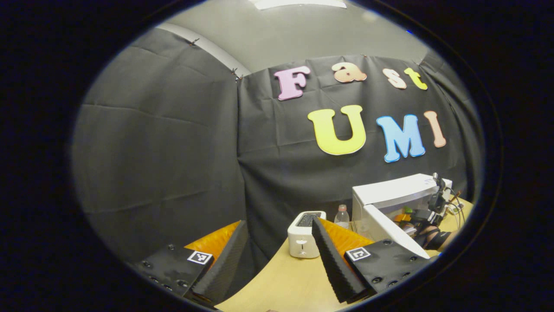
Query: Farther one, the spot at 272,120 or the spot at 245,61?
A) the spot at 245,61 B) the spot at 272,120
Result: A
Query: Estimate how far from the lens the spot at 392,122 is.
A) 64.1cm B) 34.4cm
Result: A
Query: Camera distance of the spot at 283,98?
A) 91.6cm B) 37.5cm C) 58.6cm
Result: A
Query: What's the camera's distance to the spot at 345,118?
A) 75.4cm B) 46.3cm
Result: A
Query: what is distance of the spot at 381,171 to the camera
A) 148.5cm B) 98.3cm C) 65.1cm D) 43.1cm
Result: C
Query: i need the depth for the spot at 347,127
A) 39.0cm B) 74.6cm
Result: B
